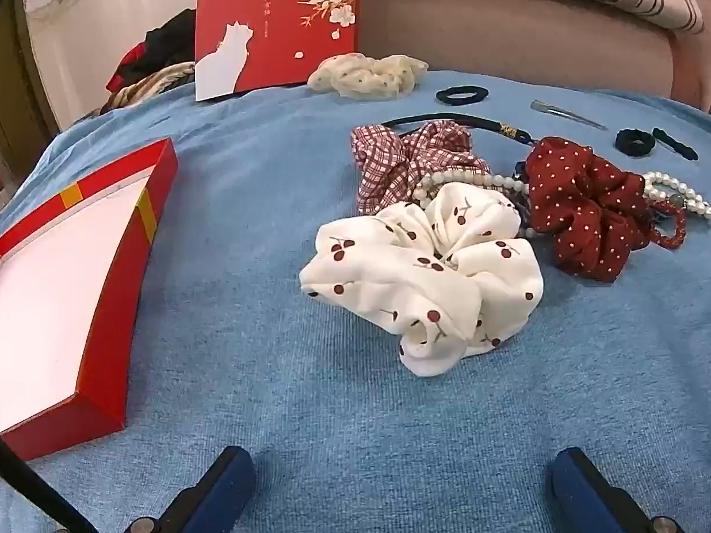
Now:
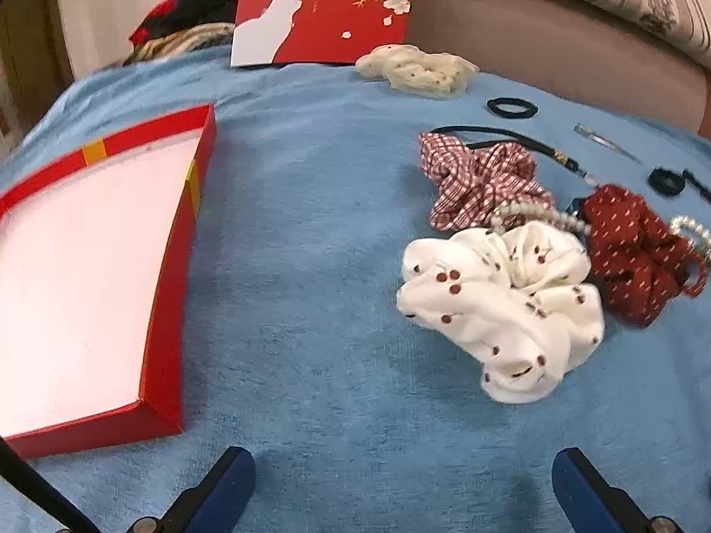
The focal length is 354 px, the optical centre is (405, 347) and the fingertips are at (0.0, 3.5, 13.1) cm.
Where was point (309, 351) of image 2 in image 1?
[235, 348]
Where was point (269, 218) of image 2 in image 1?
[214, 232]
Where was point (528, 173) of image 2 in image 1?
[461, 146]
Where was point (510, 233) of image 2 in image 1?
[433, 202]
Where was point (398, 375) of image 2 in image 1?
[315, 360]
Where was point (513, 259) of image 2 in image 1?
[435, 227]
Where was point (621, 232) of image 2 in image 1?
[556, 179]
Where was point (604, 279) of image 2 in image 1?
[549, 235]
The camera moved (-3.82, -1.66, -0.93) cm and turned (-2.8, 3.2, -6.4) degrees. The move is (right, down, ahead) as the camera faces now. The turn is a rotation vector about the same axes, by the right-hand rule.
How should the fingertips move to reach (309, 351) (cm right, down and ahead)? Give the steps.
Match in image 1: (235, 348)
Lens distortion: too large to triangulate
Depth by eye ~ 13.9 cm
Right of the camera = (x - centre x) * depth / focal length = (309 - 405) * 13.9 / 354 = -3.8 cm
Down from the camera = (y - centre y) * depth / focal length = (351 - 347) * 13.9 / 354 = 0.2 cm
Offset = (right, down, depth) - fingertips = (-3.8, 0.2, 13.9) - (0.0, 3.5, 13.1) = (-3.8, -3.3, 0.8) cm
Between the fingers? no
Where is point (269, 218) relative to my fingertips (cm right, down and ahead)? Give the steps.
Match in image 1: (214, 232)
Lens distortion: too large to triangulate
Depth by eye ~ 17.6 cm
Right of the camera ~ -7.5 cm
Down from the camera ~ -7.1 cm
Offset = (right, down, depth) - fingertips = (-7.5, -7.1, 17.6) - (0.0, 3.5, 13.1) = (-7.5, -10.6, 4.5) cm
Between the fingers? no
